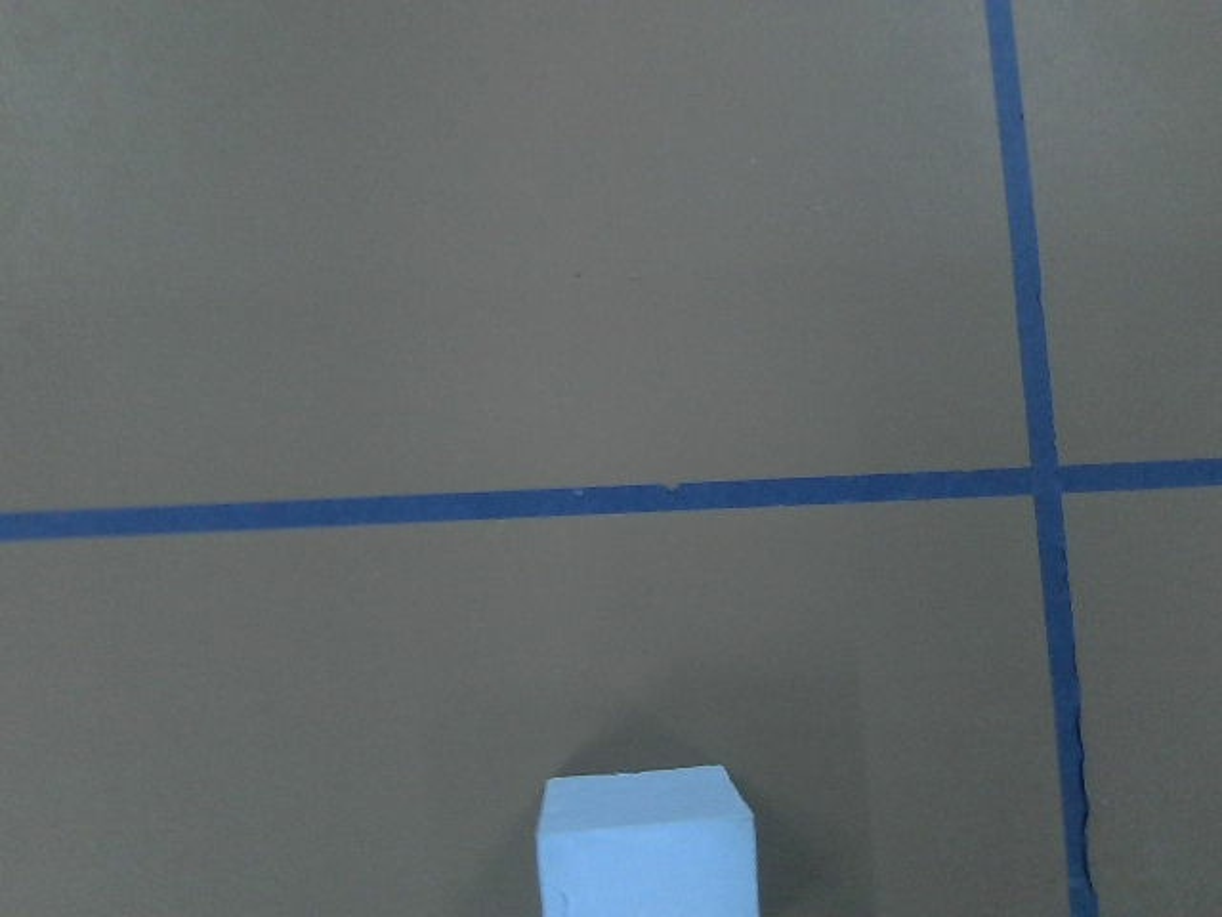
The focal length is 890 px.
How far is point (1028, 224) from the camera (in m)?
0.326
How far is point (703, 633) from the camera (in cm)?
31.1
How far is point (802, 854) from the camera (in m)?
0.305
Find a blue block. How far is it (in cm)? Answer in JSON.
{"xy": [655, 841], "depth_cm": 24.0}
